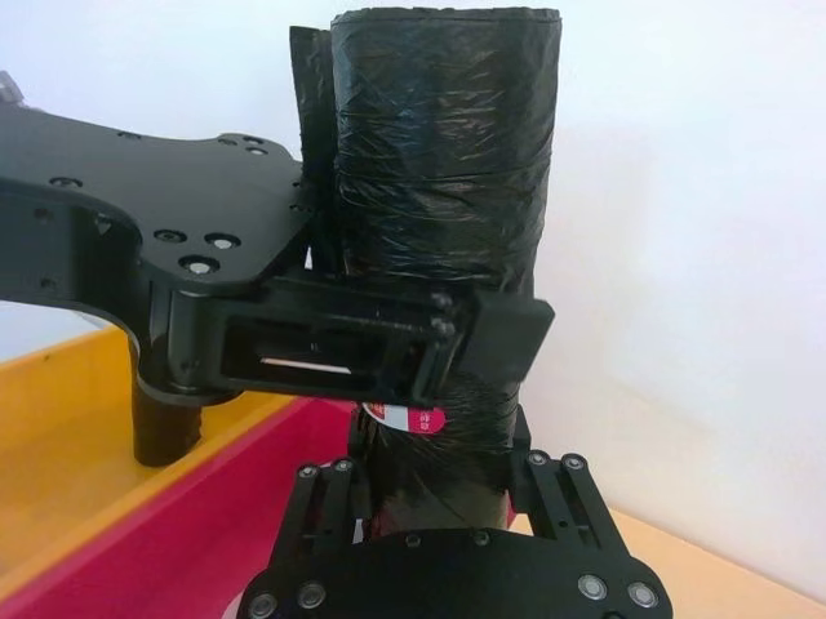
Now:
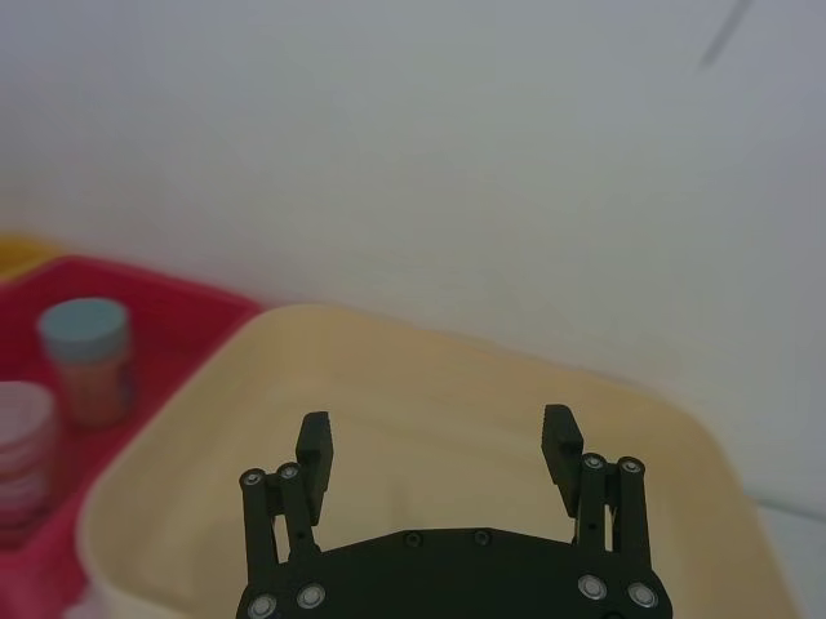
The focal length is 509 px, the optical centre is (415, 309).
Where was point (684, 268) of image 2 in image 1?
out of view
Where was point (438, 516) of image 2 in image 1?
out of view
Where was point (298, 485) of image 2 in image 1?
on the gripper
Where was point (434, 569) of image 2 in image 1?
on the gripper
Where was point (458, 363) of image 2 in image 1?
out of view
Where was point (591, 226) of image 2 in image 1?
out of view
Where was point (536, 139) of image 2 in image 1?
out of view
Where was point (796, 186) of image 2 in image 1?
out of view
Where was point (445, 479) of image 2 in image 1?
out of view
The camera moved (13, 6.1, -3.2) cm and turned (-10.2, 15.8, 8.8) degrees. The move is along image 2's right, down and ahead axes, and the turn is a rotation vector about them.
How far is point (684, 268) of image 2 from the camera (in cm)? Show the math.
In image 1: out of view, so can't triangulate
Depth ≈ 34.5 cm
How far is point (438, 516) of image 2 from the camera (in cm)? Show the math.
In image 1: out of view, so can't triangulate
Depth ≈ 35.8 cm
